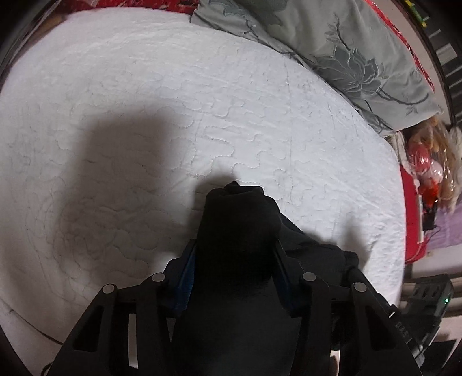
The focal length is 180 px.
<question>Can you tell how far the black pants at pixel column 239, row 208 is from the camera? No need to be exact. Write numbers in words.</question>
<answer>one hundred seventeen millimetres</answer>
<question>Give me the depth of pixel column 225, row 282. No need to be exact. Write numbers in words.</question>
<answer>one hundred eleven millimetres</answer>
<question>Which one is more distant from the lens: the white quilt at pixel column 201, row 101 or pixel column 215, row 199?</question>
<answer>the white quilt at pixel column 201, row 101</answer>
